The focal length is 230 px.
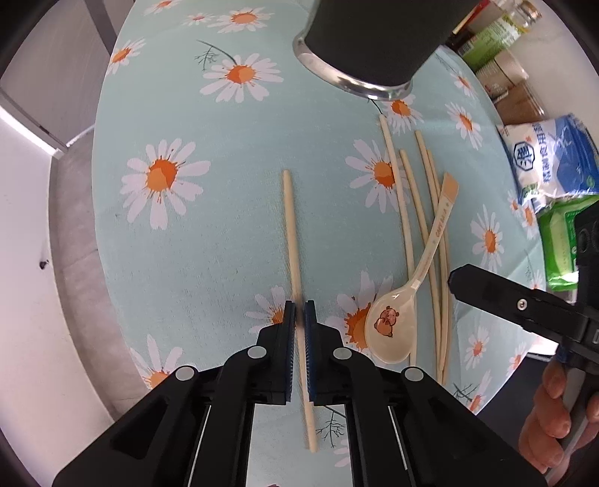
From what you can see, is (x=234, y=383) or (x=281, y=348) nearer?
(x=234, y=383)

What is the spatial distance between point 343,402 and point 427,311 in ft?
0.377

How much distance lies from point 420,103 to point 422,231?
13.1 cm

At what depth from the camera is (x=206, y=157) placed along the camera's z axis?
127mm

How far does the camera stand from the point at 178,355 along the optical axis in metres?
0.115

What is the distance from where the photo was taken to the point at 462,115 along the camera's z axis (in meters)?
0.180

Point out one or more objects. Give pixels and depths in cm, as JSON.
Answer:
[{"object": "single cream chopstick", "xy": [294, 239], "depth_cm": 13.3}, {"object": "daisy tablecloth", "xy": [209, 232], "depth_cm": 12.5}, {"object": "cream capybara spoon", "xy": [393, 321], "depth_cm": 13.9}]

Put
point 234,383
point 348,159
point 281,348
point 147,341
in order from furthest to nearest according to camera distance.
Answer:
point 348,159, point 147,341, point 281,348, point 234,383

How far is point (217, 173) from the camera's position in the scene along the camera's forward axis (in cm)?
12.8

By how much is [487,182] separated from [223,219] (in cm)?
25.1

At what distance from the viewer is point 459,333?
6.07 inches

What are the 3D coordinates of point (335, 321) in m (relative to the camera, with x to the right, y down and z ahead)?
(0.021, 0.043, 0.135)

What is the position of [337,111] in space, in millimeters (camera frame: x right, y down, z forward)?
(27, -103, 147)

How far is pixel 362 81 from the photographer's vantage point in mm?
144

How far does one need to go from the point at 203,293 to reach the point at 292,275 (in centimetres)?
5.2

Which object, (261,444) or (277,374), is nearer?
(277,374)

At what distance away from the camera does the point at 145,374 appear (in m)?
0.108

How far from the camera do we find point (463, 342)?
0.508 feet
